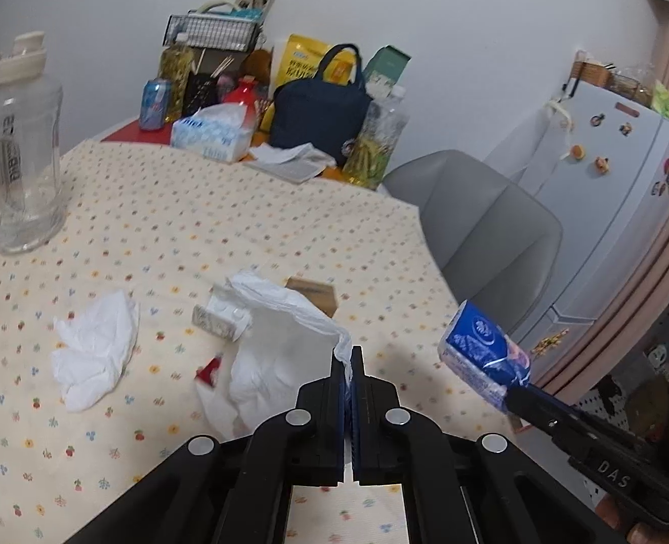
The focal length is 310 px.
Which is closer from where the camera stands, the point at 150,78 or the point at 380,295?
the point at 380,295

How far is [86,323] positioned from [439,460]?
253 millimetres

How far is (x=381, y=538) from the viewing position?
0.497 feet

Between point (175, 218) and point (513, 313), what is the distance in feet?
1.973

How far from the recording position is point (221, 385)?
0.205 m

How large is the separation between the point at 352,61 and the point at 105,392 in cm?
83.8

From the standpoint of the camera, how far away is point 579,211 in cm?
84.1

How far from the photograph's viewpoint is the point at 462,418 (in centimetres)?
25.8

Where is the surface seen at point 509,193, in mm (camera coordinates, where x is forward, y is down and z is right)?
(654, -194, 423)

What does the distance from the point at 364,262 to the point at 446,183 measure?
44.1cm

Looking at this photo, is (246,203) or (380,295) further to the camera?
(246,203)

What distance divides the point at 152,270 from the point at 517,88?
1289 millimetres

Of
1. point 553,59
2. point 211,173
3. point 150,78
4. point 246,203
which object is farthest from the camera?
point 553,59

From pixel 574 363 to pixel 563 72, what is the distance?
4.369 ft

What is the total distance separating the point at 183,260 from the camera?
0.976 feet

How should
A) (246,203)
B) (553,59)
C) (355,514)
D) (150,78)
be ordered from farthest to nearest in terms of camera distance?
(553,59) > (150,78) > (246,203) > (355,514)

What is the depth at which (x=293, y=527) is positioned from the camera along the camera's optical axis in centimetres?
14.6

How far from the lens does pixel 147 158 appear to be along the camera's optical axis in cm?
44.7

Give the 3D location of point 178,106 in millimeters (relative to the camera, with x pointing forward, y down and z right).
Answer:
(638, -420, -397)

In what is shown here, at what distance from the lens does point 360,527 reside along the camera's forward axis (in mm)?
157

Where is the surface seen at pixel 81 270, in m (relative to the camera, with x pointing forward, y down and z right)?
(0.231, -0.003, -0.249)

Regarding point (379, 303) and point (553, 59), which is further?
point (553, 59)

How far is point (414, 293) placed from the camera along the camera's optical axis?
15.66 inches
